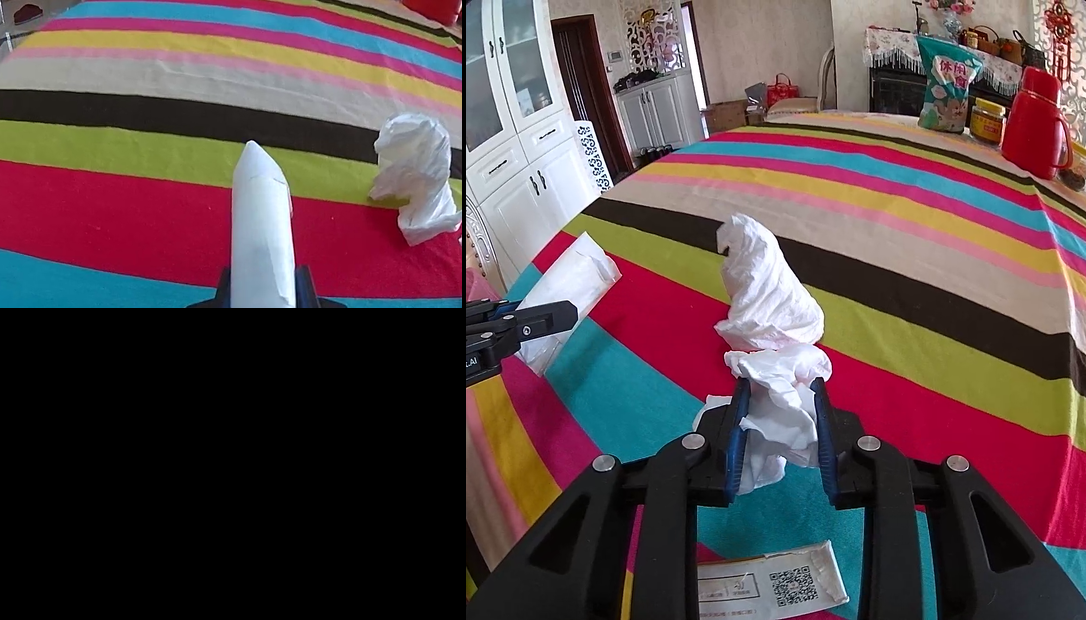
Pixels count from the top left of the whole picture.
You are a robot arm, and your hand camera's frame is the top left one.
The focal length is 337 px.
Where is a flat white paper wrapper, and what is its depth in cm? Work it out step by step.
Position in the image: (263, 262)
Opposite edges: (230, 279), (294, 274)
Span in the image = √((294 - 230)² + (279 - 274)²) = 64 px
Physical span ≈ 2.1 cm
Depth = focal length × physical span / span in the image = 337 × 2.1 / 64 = 11.1 cm
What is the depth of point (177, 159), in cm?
21.5
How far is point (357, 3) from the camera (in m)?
0.54
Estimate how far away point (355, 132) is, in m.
0.27
